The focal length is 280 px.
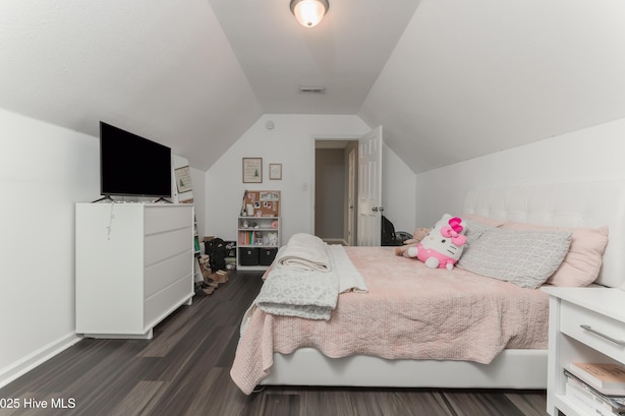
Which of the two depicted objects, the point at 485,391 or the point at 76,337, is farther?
the point at 76,337

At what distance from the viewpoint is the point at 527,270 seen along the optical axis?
156cm

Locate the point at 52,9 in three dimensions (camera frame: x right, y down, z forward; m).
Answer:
(-1.17, -0.89, 1.25)

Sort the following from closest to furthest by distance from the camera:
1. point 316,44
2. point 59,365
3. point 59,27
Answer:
1. point 59,27
2. point 59,365
3. point 316,44

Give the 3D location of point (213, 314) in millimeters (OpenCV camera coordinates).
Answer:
(-862, 926, 2449)

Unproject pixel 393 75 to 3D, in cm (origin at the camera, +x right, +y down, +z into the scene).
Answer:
(77, -126, 271)

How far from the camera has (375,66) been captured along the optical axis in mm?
2712

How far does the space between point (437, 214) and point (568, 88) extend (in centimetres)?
217

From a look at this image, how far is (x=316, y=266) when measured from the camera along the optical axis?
1700 mm

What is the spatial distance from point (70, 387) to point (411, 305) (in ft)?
5.98

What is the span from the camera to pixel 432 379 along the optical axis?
1.45m

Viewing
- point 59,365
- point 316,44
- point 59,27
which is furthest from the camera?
point 316,44

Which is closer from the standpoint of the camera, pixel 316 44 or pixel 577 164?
pixel 577 164

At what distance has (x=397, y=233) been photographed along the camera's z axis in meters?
4.10

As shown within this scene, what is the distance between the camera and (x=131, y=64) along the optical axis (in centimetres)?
180

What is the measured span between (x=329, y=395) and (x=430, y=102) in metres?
2.48

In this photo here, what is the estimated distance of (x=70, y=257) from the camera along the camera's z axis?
192cm

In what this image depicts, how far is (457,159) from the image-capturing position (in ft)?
10.3

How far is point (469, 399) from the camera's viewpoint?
4.71 feet

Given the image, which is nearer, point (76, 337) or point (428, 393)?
point (428, 393)

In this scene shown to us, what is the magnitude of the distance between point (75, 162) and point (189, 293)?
143 cm

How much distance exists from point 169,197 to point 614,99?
3482 mm

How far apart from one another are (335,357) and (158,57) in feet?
7.11
